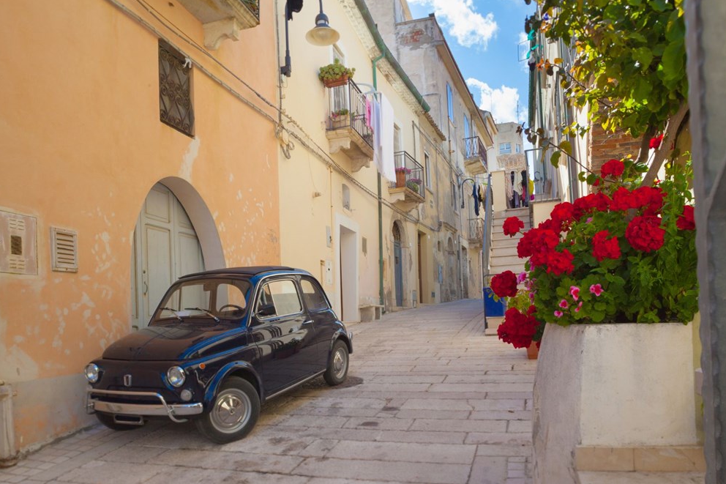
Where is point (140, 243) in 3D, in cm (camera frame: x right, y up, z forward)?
(-274, -2, 692)

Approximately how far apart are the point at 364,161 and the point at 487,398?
900 cm

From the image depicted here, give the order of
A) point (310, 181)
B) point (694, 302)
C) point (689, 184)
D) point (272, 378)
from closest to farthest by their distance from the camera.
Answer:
point (694, 302) < point (689, 184) < point (272, 378) < point (310, 181)

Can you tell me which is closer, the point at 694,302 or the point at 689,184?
the point at 694,302

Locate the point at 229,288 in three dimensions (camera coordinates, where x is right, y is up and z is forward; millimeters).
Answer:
(-1364, -478, 5744)

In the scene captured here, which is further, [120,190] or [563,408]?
[120,190]

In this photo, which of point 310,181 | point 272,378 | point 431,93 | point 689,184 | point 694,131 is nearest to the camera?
point 694,131

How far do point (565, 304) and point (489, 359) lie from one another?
5.61m

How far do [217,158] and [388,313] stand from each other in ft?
31.4

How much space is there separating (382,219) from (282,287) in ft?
34.6

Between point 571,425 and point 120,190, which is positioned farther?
point 120,190

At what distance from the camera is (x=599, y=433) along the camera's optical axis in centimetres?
241

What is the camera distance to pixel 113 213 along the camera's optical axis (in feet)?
19.5

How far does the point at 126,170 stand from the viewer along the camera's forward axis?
623 cm

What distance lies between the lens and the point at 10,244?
185 inches

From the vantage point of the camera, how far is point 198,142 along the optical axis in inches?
302

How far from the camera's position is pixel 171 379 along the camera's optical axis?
4389 mm

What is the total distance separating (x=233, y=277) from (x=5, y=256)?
2027 mm

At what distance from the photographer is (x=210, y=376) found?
4530 mm

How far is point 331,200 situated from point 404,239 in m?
6.51

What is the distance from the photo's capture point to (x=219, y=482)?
3821 millimetres

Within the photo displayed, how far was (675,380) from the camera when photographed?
2342mm

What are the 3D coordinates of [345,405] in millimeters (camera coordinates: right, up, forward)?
(-186, -1690, 5822)
